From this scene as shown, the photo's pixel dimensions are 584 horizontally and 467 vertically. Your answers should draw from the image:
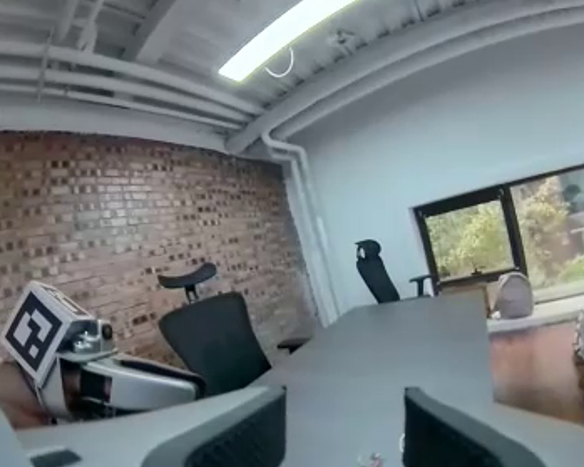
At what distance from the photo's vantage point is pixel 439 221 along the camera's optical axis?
2227 mm

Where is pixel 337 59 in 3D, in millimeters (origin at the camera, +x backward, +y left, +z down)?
(-2280, -380, -1750)

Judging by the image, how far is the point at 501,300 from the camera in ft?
5.619

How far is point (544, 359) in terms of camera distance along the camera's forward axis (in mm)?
1052

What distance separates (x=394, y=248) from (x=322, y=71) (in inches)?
78.16

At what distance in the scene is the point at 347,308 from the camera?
2.681 meters

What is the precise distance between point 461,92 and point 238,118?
207.9 centimetres

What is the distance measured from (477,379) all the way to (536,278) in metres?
2.199

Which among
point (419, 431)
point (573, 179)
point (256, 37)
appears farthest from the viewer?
point (573, 179)

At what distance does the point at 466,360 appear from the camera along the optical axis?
53.6cm

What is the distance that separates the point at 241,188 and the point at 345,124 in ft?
4.149

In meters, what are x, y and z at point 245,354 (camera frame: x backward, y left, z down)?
(-1.325, 0.279, 0.660)

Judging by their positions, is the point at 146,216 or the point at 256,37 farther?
the point at 146,216

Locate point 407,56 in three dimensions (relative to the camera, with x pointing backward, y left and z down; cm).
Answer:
(-155.0, -77.5, -133.3)

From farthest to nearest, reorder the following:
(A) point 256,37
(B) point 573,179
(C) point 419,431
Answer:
(B) point 573,179 → (A) point 256,37 → (C) point 419,431

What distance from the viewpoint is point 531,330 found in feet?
4.694

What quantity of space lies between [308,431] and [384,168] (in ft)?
7.739

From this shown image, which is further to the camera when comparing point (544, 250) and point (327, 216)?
point (327, 216)

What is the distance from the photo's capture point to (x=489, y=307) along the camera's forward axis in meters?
1.845

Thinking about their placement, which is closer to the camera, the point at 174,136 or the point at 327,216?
the point at 174,136

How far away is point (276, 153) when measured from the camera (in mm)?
2630

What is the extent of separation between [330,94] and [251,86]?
83.1 cm

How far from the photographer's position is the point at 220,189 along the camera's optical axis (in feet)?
7.761
